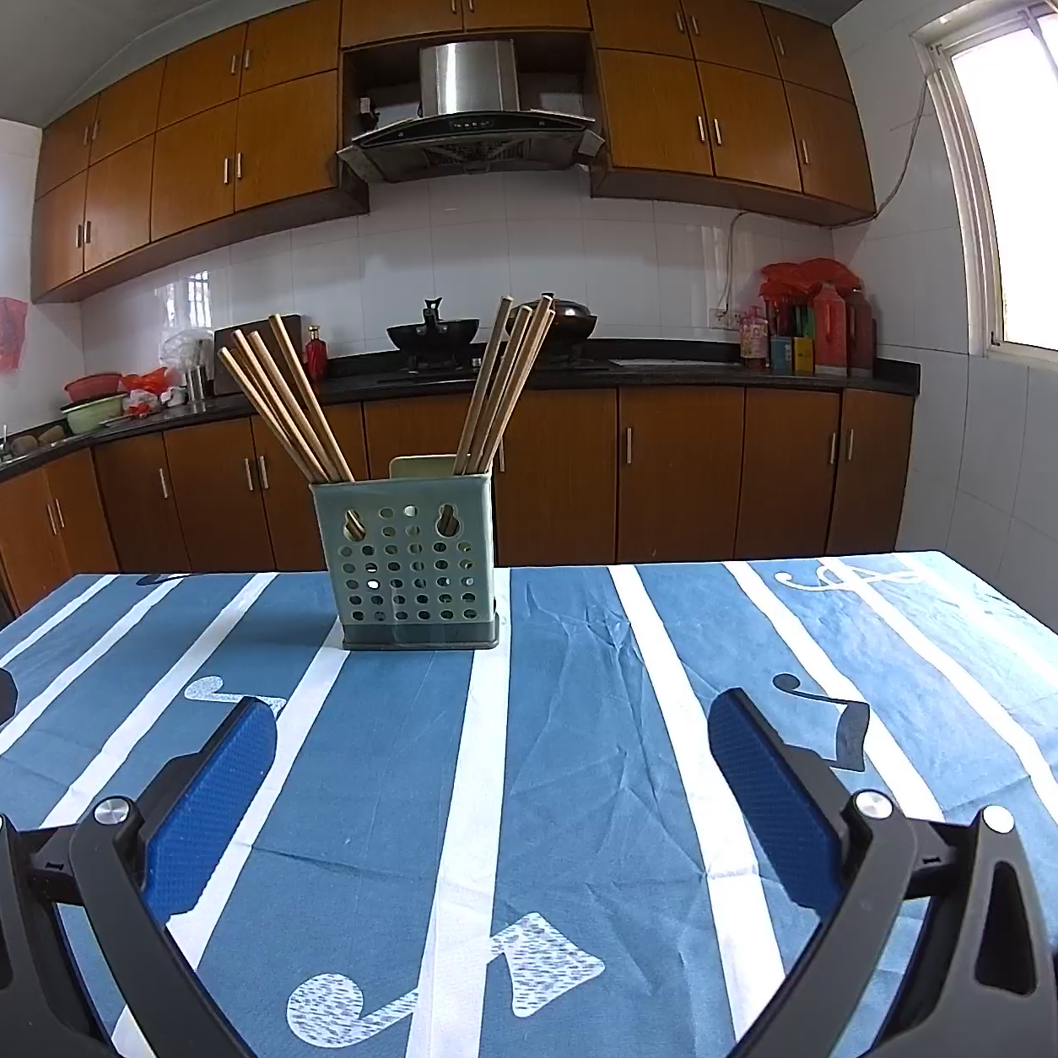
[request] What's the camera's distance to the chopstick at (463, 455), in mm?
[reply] The camera is separated from the chopstick at (463, 455) by 352 mm.
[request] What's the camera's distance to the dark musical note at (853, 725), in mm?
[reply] The camera is separated from the dark musical note at (853, 725) by 284 mm.
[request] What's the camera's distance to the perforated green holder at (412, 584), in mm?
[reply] The camera is separated from the perforated green holder at (412, 584) by 401 mm.
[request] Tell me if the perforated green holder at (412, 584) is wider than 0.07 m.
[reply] Yes
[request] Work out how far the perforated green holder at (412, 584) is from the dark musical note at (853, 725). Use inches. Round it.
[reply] The direct distance between the perforated green holder at (412, 584) and the dark musical note at (853, 725) works out to 14 in.
